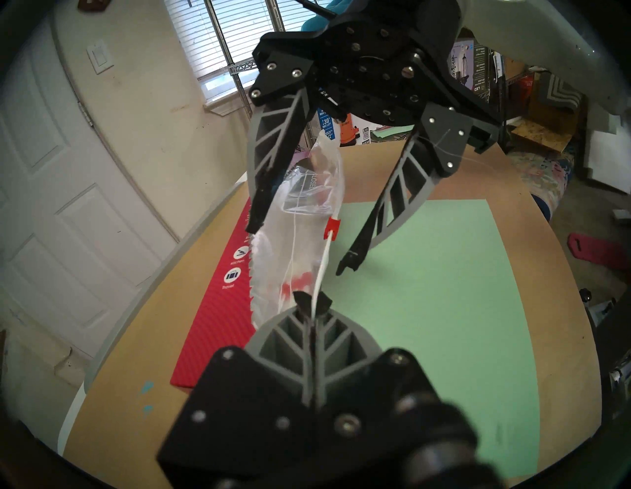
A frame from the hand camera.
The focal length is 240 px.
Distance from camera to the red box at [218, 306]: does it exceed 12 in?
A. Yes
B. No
B
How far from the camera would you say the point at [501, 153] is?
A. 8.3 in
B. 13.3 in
B
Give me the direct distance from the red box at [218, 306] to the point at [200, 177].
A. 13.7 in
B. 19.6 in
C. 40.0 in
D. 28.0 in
C
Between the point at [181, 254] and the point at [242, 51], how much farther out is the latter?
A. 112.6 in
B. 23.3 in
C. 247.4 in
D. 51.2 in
B
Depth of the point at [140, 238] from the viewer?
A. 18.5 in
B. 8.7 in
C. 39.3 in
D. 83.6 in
C
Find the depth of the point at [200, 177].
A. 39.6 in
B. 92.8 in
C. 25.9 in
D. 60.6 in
A
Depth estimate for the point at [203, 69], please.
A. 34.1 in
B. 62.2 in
A
